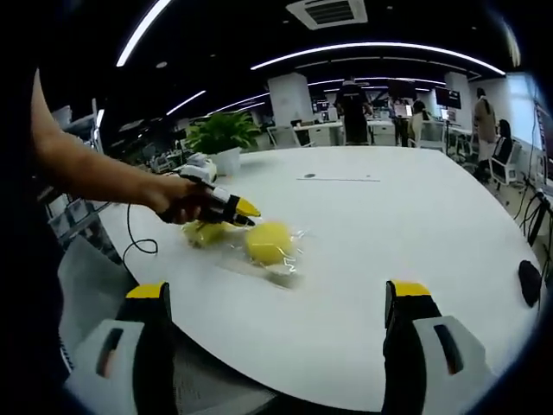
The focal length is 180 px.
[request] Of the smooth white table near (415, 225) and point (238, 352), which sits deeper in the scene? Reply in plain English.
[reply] Of the smooth white table near (415, 225) and point (238, 352), the more distant from the viewpoint is the smooth white table near (415, 225).
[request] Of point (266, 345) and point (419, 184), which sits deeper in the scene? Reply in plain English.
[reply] Of point (266, 345) and point (419, 184), the more distant from the viewpoint is point (419, 184).
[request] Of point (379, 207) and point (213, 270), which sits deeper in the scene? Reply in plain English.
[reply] Of point (379, 207) and point (213, 270), the more distant from the viewpoint is point (379, 207).
